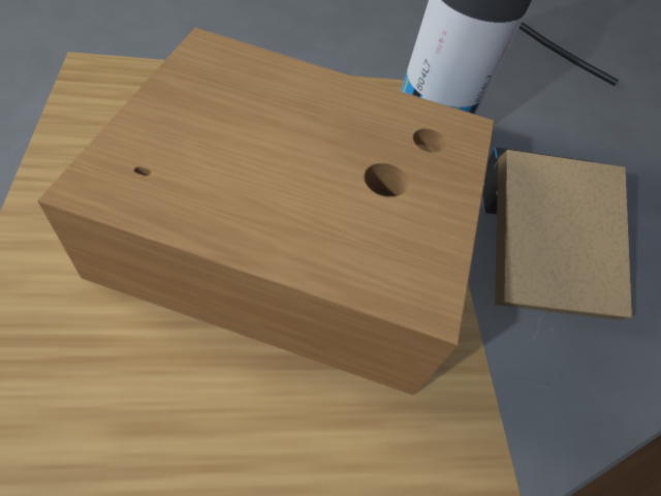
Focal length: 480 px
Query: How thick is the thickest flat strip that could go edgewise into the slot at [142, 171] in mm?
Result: 4 mm
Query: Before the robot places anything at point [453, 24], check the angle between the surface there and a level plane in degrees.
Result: 90°
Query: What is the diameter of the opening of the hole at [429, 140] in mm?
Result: 19 mm
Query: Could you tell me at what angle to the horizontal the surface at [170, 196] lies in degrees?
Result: 0°
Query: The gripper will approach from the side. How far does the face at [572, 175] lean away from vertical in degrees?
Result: 69°
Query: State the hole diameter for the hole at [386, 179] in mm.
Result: 24 mm
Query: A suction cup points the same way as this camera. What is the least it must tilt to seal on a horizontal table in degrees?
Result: 35°
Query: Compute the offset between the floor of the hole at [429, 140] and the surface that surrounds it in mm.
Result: 12 mm
